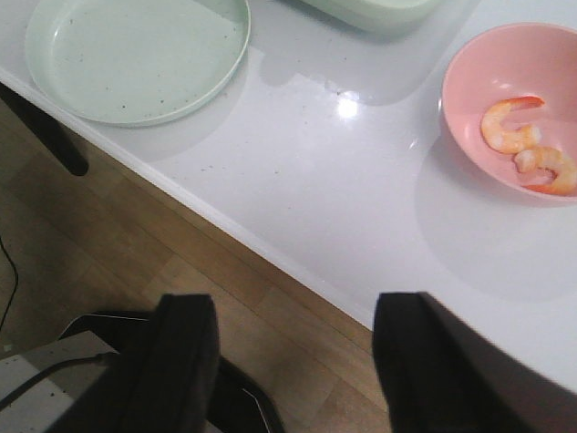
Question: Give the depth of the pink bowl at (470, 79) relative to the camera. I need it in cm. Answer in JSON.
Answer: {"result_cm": 32.9}

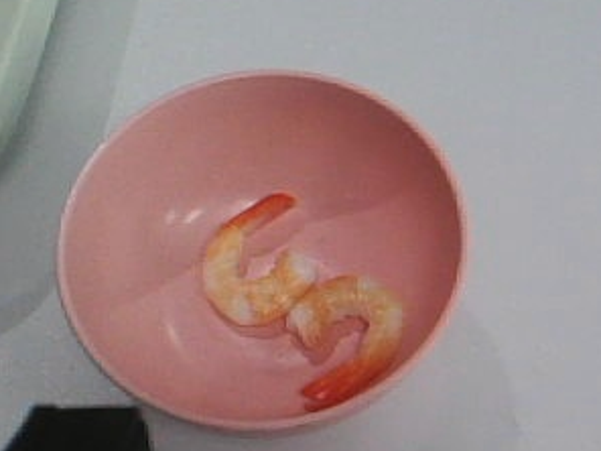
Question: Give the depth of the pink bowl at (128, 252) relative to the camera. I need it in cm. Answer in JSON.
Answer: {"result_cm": 36.3}

